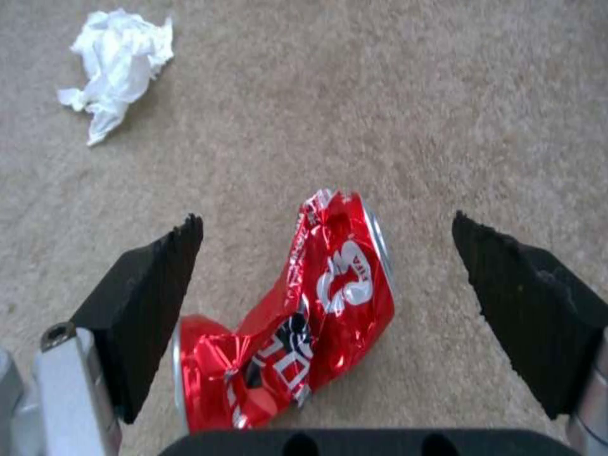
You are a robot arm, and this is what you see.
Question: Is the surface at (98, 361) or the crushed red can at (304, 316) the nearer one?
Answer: surface at (98, 361)

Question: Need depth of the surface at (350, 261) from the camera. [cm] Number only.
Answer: 16.2

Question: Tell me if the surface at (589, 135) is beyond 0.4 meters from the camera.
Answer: No.

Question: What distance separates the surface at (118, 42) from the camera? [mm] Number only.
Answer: 241

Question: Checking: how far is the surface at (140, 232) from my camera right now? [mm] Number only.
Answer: 225

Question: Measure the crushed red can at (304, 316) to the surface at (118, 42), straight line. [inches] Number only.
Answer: 8.7

